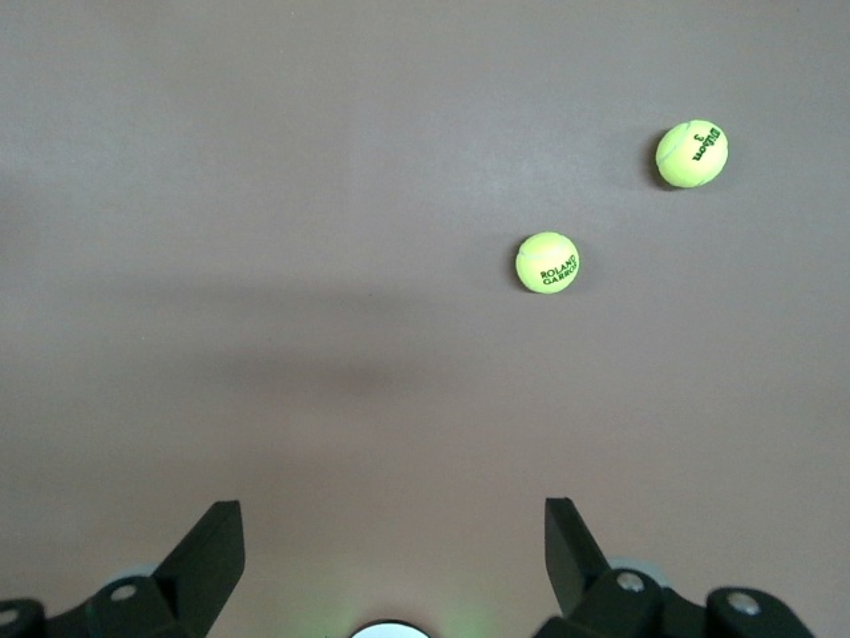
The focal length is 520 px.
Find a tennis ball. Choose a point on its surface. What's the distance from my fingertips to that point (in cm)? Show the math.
Where the fingertips would meet: at (394, 508), depth ≈ 16.4 cm
Tennis ball: at (692, 153), depth ≈ 52.7 cm
Forward = object depth - fingertip depth = 52.7 - 16.4 = 36.3 cm
Right of the fingertips ≈ 28.4 cm
Down from the fingertips ≈ -23.3 cm
Straight-line distance = √(forward² + right² + down²) = √(36.3² + 28.4² + (-23.3)²) = 51.6 cm
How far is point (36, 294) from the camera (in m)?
0.632
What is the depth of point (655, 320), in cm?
61.9
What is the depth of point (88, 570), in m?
0.706
